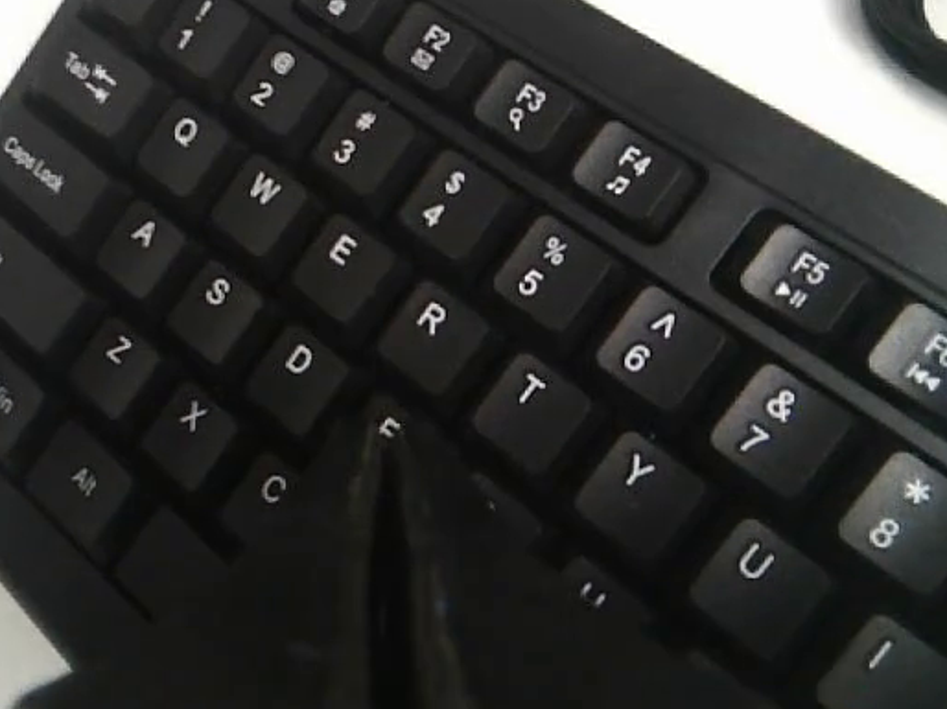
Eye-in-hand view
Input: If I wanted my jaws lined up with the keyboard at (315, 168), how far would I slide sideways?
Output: Measured sideways from the fingers, the position of the keyboard is 11 mm to the left.
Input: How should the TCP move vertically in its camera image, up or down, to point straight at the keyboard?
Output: Seen from the hand camera, aiming at the keyboard calls for a shift up.
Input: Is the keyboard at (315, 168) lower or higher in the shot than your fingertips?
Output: In the shot, the keyboard at (315, 168) appears higher than the fingertips.
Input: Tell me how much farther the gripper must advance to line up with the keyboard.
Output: Along the gripper's pointing direction, the keyboard lies ahead of the fingertips by 50 mm.
